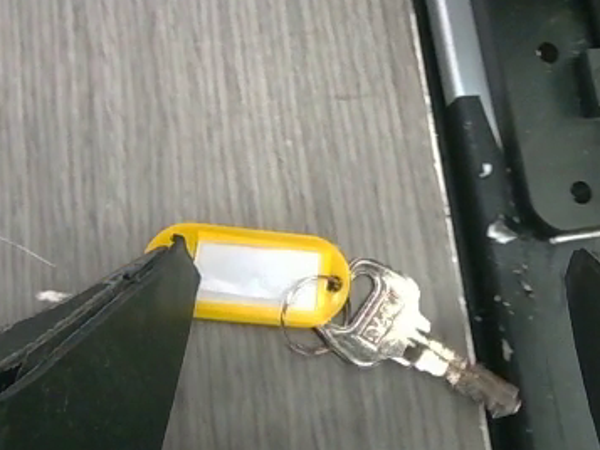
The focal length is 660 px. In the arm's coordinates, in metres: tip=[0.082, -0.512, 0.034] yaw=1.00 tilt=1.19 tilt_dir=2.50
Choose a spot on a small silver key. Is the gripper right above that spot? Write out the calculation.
Small silver key: pixel (389, 326)
Going straight down, the gripper lands at: (375, 278)
Error right in the image ≈ 0.003 m
Error up in the image ≈ -0.012 m
Image right, in the arm's axes = (cos(yaw), sin(yaw)) = (cos(1.00), sin(1.00)) = (0.540, 0.841)
Image up, in the arm's axes = (-sin(yaw), cos(yaw)) = (-0.841, 0.540)
Move = error right * image right + error up * image up = 0.003 * (0.540, 0.841) + (-0.012) * (-0.841, 0.540) = (0.012, -0.004) m
Goal = tip + move = (0.082, -0.512) + (0.012, -0.004) = (0.094, -0.516) m
Length of the move = sqrt(0.012^2 + (-0.004)^2) = 0.013 m
Lined up (within 0.02 m)? 0.013 < 0.02, so yes
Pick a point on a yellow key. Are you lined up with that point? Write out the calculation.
Yellow key: pixel (251, 267)
Going straight down, the gripper lands at: (375, 278)
Error right in the image ≈ -0.030 m
Error up in the image ≈ 0.001 m
Image right, in the arm's axes = (cos(yaw), sin(yaw)) = (cos(1.00), sin(1.00)) = (0.540, 0.841)
Image up, in the arm's axes = (-sin(yaw), cos(yaw)) = (-0.841, 0.540)
Move = error right * image right + error up * image up = -0.030 * (0.540, 0.841) + 0.001 * (-0.841, 0.540) = (-0.017, -0.025) m
Goal = tip + move = (0.082, -0.512) + (-0.017, -0.025) = (0.065, -0.537) m
Length of the move = sqrt((-0.017)^2 + (-0.025)^2) = 0.030 m
Lined up (within 0.02 m)? 0.030 >= 0.02, so no
